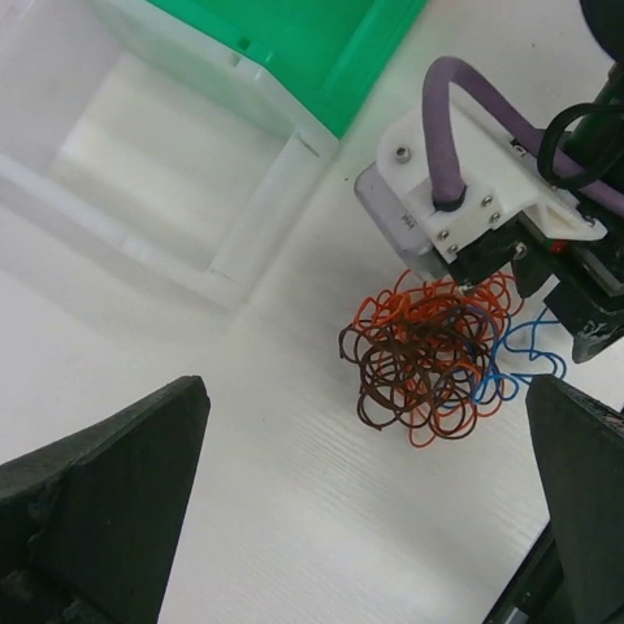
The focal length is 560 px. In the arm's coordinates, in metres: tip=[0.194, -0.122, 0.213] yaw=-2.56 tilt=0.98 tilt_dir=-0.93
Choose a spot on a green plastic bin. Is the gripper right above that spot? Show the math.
Green plastic bin: pixel (324, 42)
Going straight down, the gripper lands at: (397, 373)
Error right in the image: about -0.045 m
Error up in the image: about 0.219 m
Image right, in the arm's axes = (cos(yaw), sin(yaw)) = (cos(-2.56), sin(-2.56)) = (-0.836, -0.549)
Image up, in the arm's axes = (-sin(yaw), cos(yaw)) = (0.549, -0.836)
Move = error right * image right + error up * image up = -0.045 * (-0.836, -0.549) + 0.219 * (0.549, -0.836) = (0.158, -0.158) m
New position = tip + move = (0.194, -0.122) + (0.158, -0.158) = (0.352, -0.280) m
Distance to move = sqrt(0.158^2 + (-0.158)^2) = 0.223 m
Lined up (within 0.02 m)? 0.223 >= 0.02, so no
